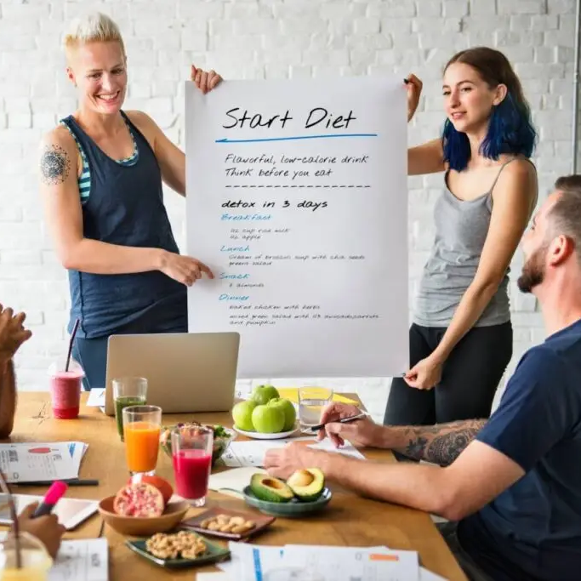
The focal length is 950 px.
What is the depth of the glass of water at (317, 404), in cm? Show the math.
Edge pixels: (311, 386), (311, 426)
Real size ~ 9.4 cm
Size in pixels = 426 - 386 = 40 px
Distance = focal length * real size / size in pixels = 950 * 9.4 / 40 = 223.2 cm
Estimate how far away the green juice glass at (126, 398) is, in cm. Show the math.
Edge pixels: (121, 377), (121, 440)
Real size ~ 14.4 cm
Size in pixels = 440 - 377 = 63 px
Distance = focal length * real size / size in pixels = 950 * 14.4 / 63 = 217.1 cm
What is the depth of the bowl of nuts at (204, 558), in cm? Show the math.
Edge pixels: (138, 555), (226, 546)
Real size ~ 13.7 cm
Size in pixels = sqrt((226 - 138)**2 + (555 - 546)**2) = 88 px
Distance = focal length * real size / size in pixels = 950 * 13.7 / 88 = 147.9 cm
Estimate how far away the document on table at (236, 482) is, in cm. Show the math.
Edge pixels: (209, 489), (264, 470)
Real size ~ 11.6 cm
Size in pixels = sqrt((264 - 209)**2 + (489 - 470)**2) = 58 px
Distance = focal length * real size / size in pixels = 950 * 11.6 / 58 = 190.0 cm
